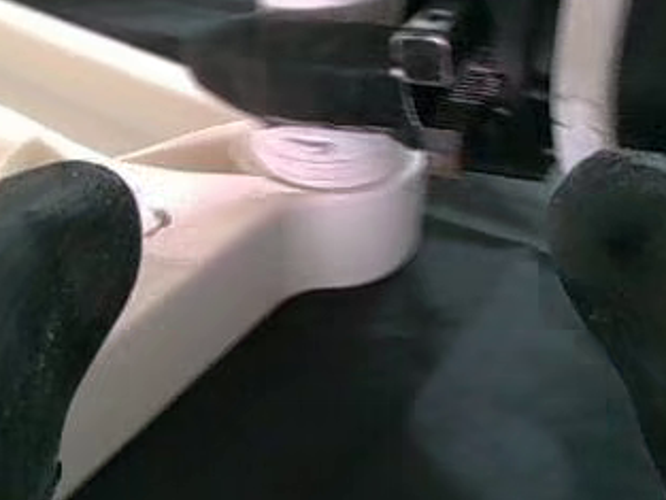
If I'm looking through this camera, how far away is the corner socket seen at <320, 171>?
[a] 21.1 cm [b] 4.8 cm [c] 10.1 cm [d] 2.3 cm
[a]

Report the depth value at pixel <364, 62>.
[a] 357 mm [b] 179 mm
[b]

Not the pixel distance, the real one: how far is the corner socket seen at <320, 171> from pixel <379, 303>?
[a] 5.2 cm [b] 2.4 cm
[a]

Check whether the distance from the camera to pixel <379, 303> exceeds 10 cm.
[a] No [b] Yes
[b]

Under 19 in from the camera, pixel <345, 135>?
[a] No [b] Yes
[b]

